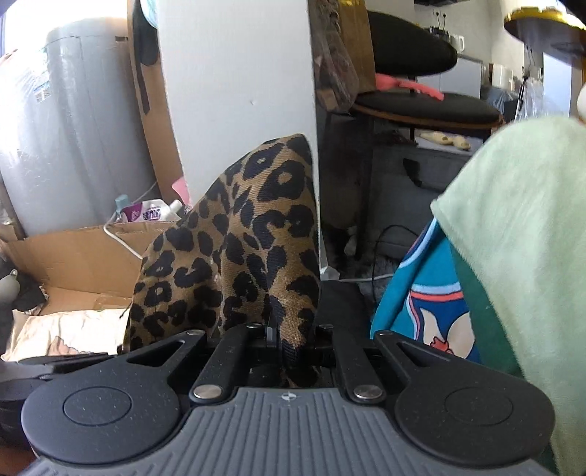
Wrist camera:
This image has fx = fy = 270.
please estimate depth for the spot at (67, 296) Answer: about 64.1 centimetres
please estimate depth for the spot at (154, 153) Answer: about 69.3 centimetres
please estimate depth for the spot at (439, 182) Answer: about 52.5 centimetres
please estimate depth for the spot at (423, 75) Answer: about 70.6 centimetres
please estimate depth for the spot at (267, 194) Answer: about 9.3 centimetres
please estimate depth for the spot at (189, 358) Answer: about 6.7 centimetres
